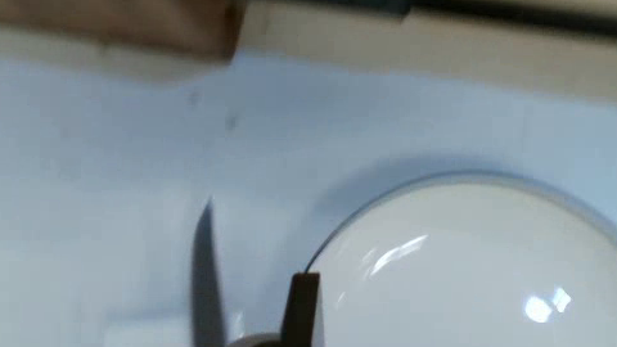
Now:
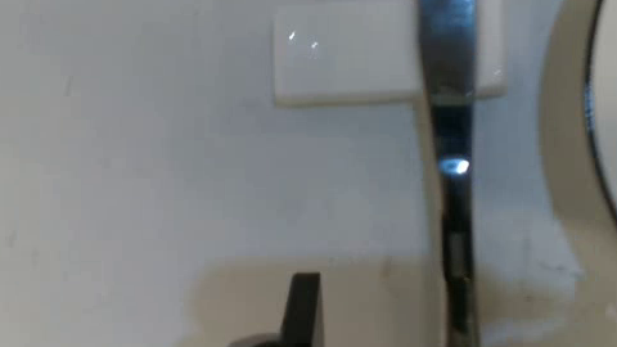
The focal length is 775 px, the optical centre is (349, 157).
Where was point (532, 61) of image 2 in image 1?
out of view
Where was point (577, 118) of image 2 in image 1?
out of view
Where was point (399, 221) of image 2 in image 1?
out of view
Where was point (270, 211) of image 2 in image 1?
out of view
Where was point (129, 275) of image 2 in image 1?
out of view
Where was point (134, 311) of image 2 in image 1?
out of view
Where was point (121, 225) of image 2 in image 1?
out of view
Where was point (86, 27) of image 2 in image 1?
out of view
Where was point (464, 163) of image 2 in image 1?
out of view
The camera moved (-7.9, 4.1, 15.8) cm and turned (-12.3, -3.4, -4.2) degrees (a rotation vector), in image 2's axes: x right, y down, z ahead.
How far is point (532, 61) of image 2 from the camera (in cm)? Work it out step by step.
In image 1: out of view, so can't triangulate
Estimated depth ≈ 25.0 cm
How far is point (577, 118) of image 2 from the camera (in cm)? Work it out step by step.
In image 1: out of view, so can't triangulate
Estimated depth ≈ 24.6 cm
